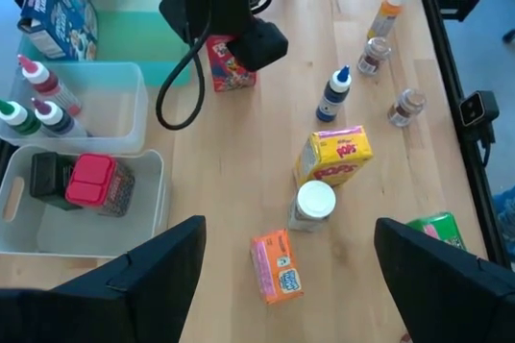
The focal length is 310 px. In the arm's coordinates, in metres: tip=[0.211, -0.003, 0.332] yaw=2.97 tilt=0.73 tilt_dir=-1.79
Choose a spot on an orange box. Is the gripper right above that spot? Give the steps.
Orange box: at (271, 249)
Going straight down, the gripper lands at: (260, 277)
Gap right in the image ≈ 0.010 m
Gap up in the image ≈ 0.028 m
Image right, in the arm's axes = (cos(yaw), sin(yaw)) = (cos(2.97), sin(2.97)) = (-0.985, 0.171)
Image up, in the arm's axes = (-sin(yaw), cos(yaw)) = (-0.171, -0.985)
Move = gap right · image right + gap up · image up = 0.010 · (-0.985, 0.171) + 0.028 · (-0.171, -0.985) = (-0.015, -0.026) m
Target = tip + move = (0.211, -0.003) + (-0.015, -0.026) = (0.196, -0.029) m
Distance to move = √((-0.015)² + (-0.026)²) = 0.030 m
Lined up (within 0.02 m)? 0.030 ≥ 0.02, so no
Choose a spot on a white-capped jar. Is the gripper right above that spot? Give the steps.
White-capped jar: at (311, 207)
Going straight down, the gripper lands at: (260, 277)
Gap right in the image ≈ 0.060 m
Gap up in the image ≈ 0.078 m
Image right, in the arm's axes = (cos(yaw), sin(yaw)) = (cos(2.97), sin(2.97)) = (-0.985, 0.171)
Image up, in the arm's axes = (-sin(yaw), cos(yaw)) = (-0.171, -0.985)
Move = gap right · image right + gap up · image up = 0.060 · (-0.985, 0.171) + 0.078 · (-0.171, -0.985) = (-0.072, -0.067) m
Target = tip + move = (0.211, -0.003) + (-0.072, -0.067) = (0.139, -0.070) m
Distance to move = √((-0.072)² + (-0.067)²) = 0.098 m
Lined up (within 0.02 m)? 0.098 ≥ 0.02, so no
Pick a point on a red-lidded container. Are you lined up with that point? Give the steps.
Red-lidded container: at (100, 187)
Going straight down, the gripper lands at: (260, 277)
Gap right in the image ≈ -0.196 m
Gap up in the image ≈ 0.106 m
Image right, in the arm's axes = (cos(yaw), sin(yaw)) = (cos(2.97), sin(2.97)) = (-0.985, 0.171)
Image up, in the arm's axes = (-sin(yaw), cos(yaw)) = (-0.171, -0.985)
Move = gap right · image right + gap up · image up = -0.196 · (-0.985, 0.171) + 0.106 · (-0.171, -0.985) = (0.175, -0.138) m
Target = tip + move = (0.211, -0.003) + (0.175, -0.138) = (0.386, -0.141) m
Distance to move = √(0.175² + (-0.138)²) = 0.223 m
Lined up (within 0.02 m)? 0.223 ≥ 0.02, so no
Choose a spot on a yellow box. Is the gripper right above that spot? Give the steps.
Yellow box: at (337, 152)
Going straight down, the gripper lands at: (260, 277)
Gap right in the image ≈ 0.090 m
Gap up in the image ≈ 0.139 m
Image right, in the arm's axes = (cos(yaw), sin(yaw)) = (cos(2.97), sin(2.97)) = (-0.985, 0.171)
Image up, in the arm's axes = (-sin(yaw), cos(yaw)) = (-0.171, -0.985)
Move = gap right · image right + gap up · image up = 0.090 · (-0.985, 0.171) + 0.139 · (-0.171, -0.985) = (-0.112, -0.122) m
Target = tip + move = (0.211, -0.003) + (-0.112, -0.122) = (0.099, -0.125) m
Distance to move = √((-0.112)² + (-0.122)²) = 0.166 m
Lined up (within 0.02 m)? 0.166 ≥ 0.02, so no
